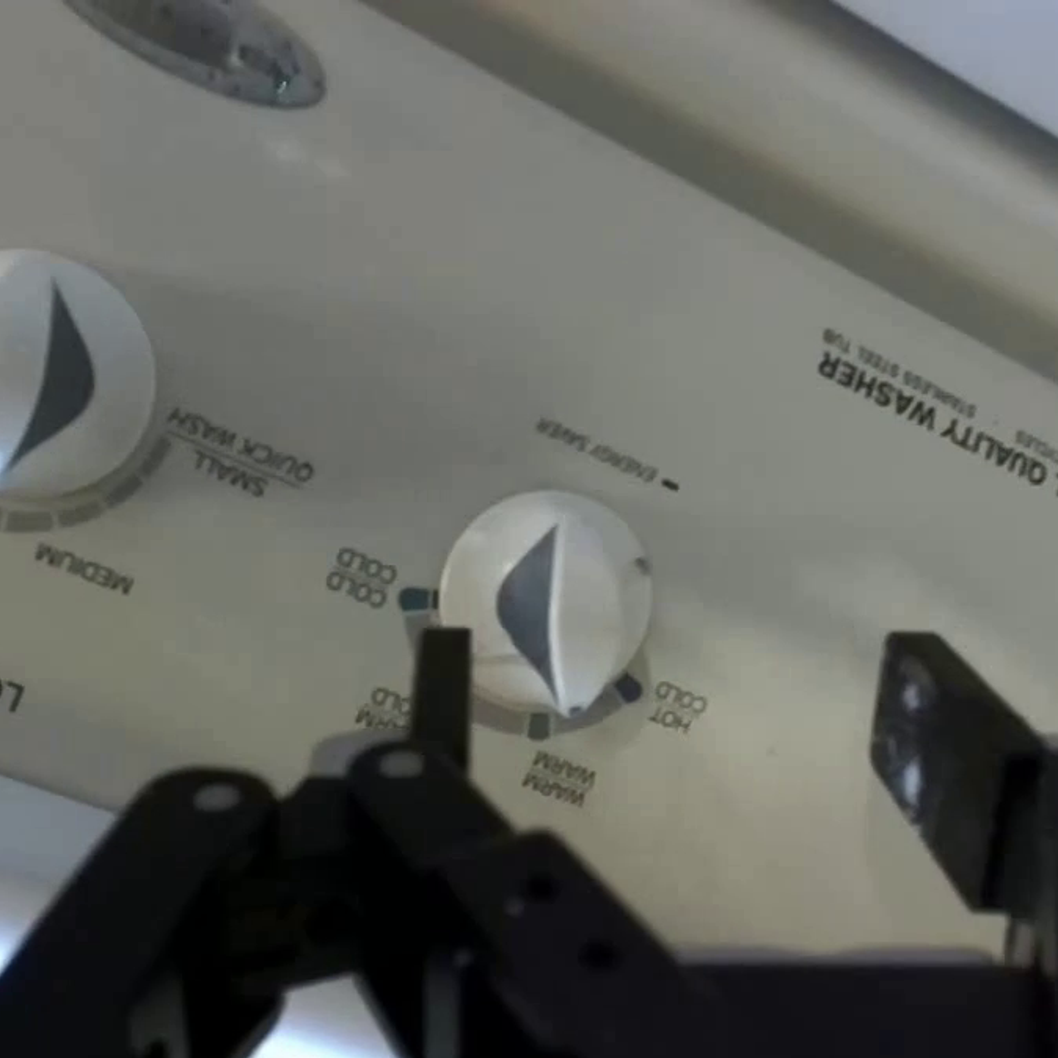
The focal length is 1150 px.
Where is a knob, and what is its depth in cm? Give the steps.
Pixel: (22, 347)
Endpoints: (25, 250), (25, 498)
Span in the image = 498 - 250 = 248 px
Actual span ≈ 3.8 cm
Distance from the camera = focal length * actual span / span in the image = 1150 * 3.8 / 248 = 17.6 cm
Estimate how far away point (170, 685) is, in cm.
20.1
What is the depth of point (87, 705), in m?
0.199
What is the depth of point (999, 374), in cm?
23.4
